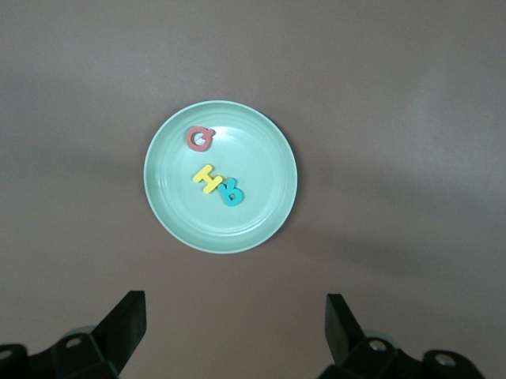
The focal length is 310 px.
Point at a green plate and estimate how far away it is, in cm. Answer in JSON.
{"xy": [250, 151], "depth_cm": 40.2}
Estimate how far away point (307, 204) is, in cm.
41.9
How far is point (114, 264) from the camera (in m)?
0.46
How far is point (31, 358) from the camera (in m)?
0.10
